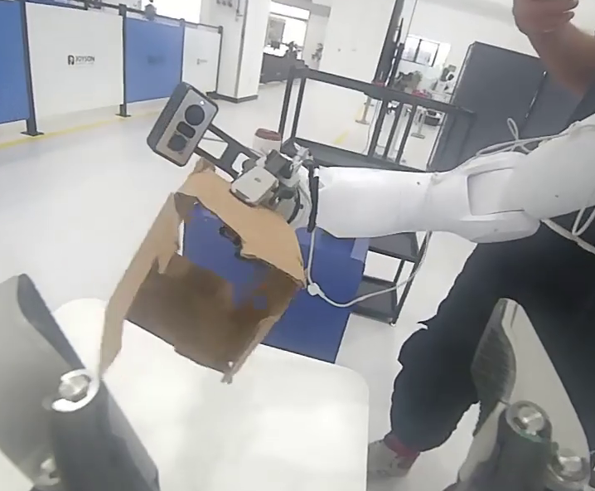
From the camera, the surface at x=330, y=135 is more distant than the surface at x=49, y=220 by 3.0 metres.
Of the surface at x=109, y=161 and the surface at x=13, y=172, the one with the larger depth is the surface at x=109, y=161.
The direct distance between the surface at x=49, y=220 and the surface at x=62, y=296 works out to 0.8 metres.
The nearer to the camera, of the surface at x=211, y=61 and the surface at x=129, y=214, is the surface at x=129, y=214.
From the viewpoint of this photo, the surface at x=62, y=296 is 1.8 metres away.
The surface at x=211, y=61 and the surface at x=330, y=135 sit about 2.4 metres from each other.
